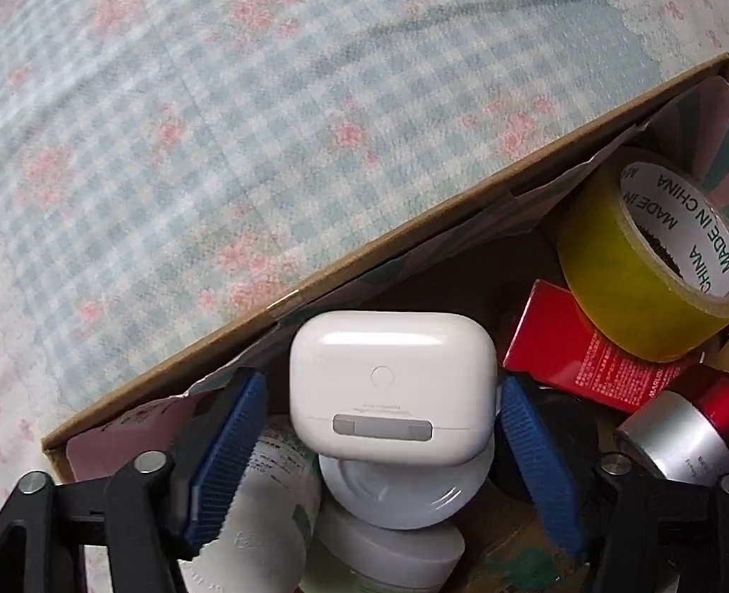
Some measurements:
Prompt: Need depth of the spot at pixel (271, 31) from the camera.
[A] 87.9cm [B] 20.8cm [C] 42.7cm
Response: B

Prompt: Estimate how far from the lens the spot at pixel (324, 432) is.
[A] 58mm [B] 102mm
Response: B

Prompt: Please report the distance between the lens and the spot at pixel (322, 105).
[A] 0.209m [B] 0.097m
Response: A

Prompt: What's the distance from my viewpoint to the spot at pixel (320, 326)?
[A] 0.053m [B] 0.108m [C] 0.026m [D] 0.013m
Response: B

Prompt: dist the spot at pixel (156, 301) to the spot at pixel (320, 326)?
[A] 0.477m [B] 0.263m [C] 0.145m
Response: C

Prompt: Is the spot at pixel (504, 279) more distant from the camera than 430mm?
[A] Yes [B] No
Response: B

